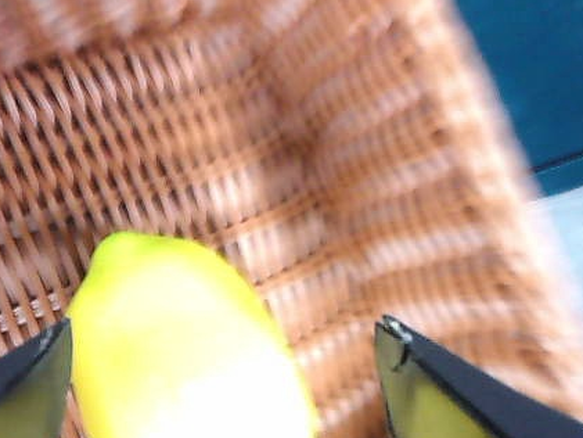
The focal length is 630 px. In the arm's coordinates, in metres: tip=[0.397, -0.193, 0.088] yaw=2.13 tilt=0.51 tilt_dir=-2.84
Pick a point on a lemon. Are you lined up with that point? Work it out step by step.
Lemon: at (190, 392)
Where the gripper would land: (195, 324)
Error right in the image ≈ -0.010 m
Error up in the image ≈ -0.005 m
Image right, in the arm's axes = (cos(yaw), sin(yaw)) = (cos(2.13), sin(2.13)) = (-0.531, 0.848)
Image up, in the arm's axes = (-sin(yaw), cos(yaw)) = (-0.848, -0.531)
Move = error right × image right + error up × image up = -0.010 × (-0.531, 0.848) + (-0.005) × (-0.848, -0.531) = (0.010, -0.006) m
Goal = tip + move = (0.397, -0.193) + (0.010, -0.006) = (0.407, -0.199) m
Distance to move = √(0.010² + (-0.006)²) = 0.012 m
Lined up (within 0.02 m)? 0.012 < 0.02, so yes
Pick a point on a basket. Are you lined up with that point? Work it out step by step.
Basket: at (230, 155)
Where the gripper would land: (195, 324)
Error right in the image ≈ 0.011 m
Error up in the image ≈ 0.056 m
Image right, in the arm's axes = (cos(yaw), sin(yaw)) = (cos(2.13), sin(2.13)) = (-0.531, 0.848)
Image up, in the arm's axes = (-sin(yaw), cos(yaw)) = (-0.848, -0.531)
Move = error right × image right + error up × image up = 0.011 × (-0.531, 0.848) + 0.056 × (-0.848, -0.531) = (-0.053, -0.020) m
Goal = tip + move = (0.397, -0.193) + (-0.053, -0.020) = (0.344, -0.213) m
Distance to move = √((-0.053)² + (-0.020)²) = 0.057 m
Lined up (within 0.02 m)? 0.057 ≥ 0.02, so no
